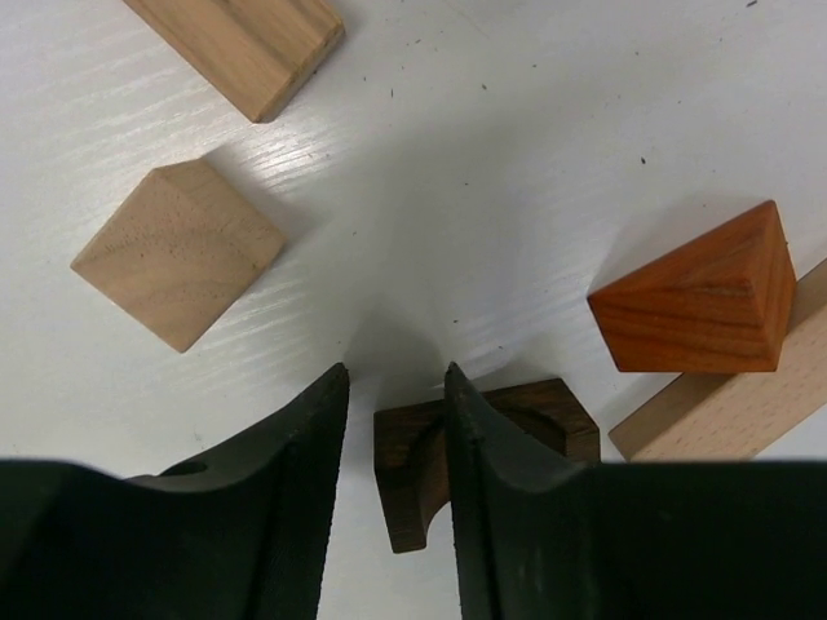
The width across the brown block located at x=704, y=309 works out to 0.04 m.
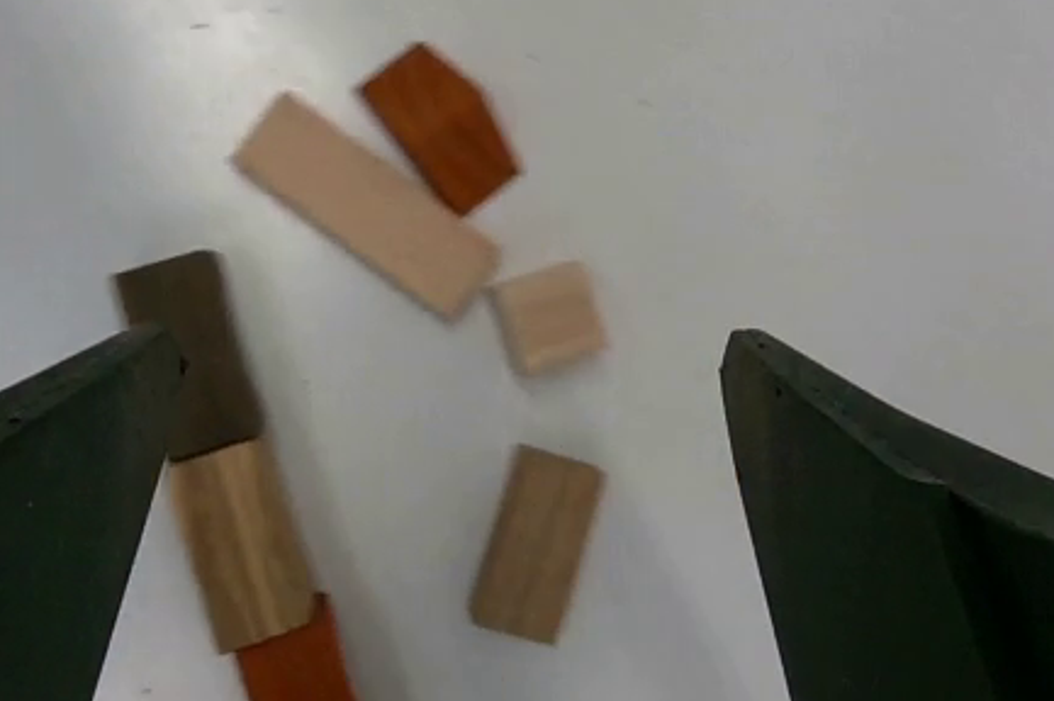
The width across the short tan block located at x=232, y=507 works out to 0.03 m.
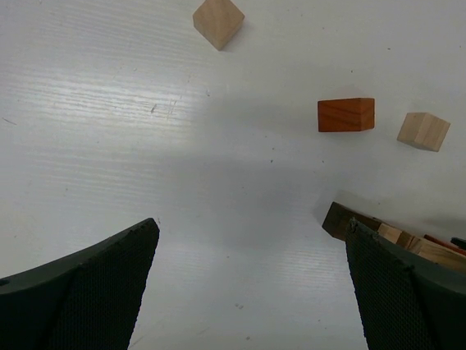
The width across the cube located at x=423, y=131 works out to 0.04 m.
